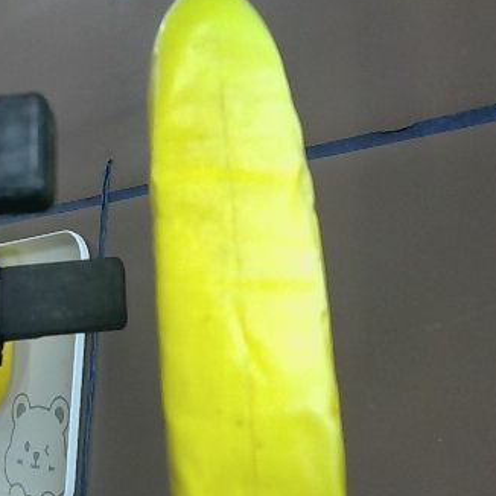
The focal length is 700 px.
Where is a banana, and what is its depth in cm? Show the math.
Location: (244, 320)
Endpoints: (159, 311), (325, 295)
Size in pixels = √((325 − 159)² + (311 − 295)²) = 167 px
Physical size ≈ 2.8 cm
Distance from the camera = focal length × physical size ÷ size in pixels = 700 × 2.8 ÷ 167 = 11.7 cm
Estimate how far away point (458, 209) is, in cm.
40.7
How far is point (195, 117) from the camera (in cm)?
12.2
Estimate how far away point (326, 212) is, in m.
0.474
